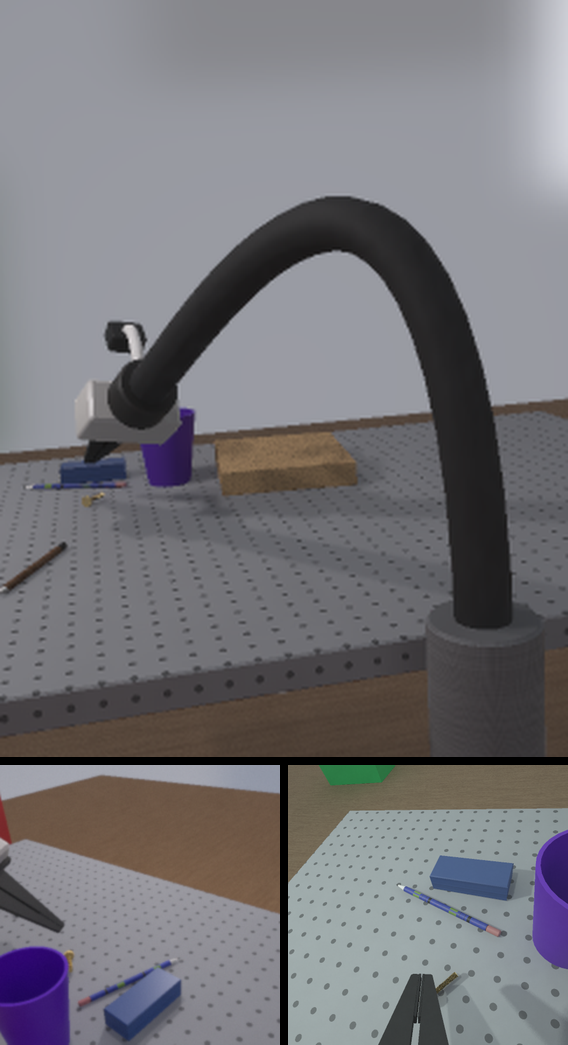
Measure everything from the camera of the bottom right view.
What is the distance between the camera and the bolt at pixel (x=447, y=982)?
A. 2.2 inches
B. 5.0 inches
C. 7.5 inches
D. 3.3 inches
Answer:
C
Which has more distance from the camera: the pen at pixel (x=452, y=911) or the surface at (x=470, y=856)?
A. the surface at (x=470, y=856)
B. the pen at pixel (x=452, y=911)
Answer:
A
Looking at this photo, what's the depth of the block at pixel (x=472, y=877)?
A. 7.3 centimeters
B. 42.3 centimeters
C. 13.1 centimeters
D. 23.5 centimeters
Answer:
D
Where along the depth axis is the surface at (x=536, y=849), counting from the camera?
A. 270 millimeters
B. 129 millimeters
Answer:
A
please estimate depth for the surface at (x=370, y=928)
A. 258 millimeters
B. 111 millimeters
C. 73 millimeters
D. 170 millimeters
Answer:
A
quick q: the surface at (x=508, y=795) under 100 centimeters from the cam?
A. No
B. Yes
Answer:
A
